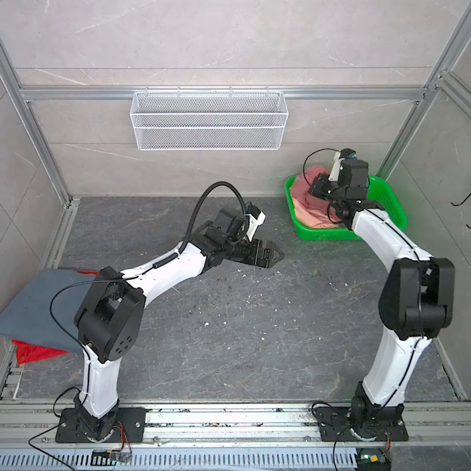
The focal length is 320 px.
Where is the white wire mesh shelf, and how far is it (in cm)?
(186, 125), 95.5 cm
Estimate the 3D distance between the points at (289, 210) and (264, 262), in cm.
35.7
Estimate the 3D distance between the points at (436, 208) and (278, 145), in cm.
50.5
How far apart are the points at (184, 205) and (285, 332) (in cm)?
57.4
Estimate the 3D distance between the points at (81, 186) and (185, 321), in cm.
67.6
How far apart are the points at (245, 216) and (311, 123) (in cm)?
45.6
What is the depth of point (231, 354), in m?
0.863
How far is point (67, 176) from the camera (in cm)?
120.3
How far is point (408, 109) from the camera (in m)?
0.995
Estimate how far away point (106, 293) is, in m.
0.552
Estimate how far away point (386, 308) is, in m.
0.565
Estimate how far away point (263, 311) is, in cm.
93.4
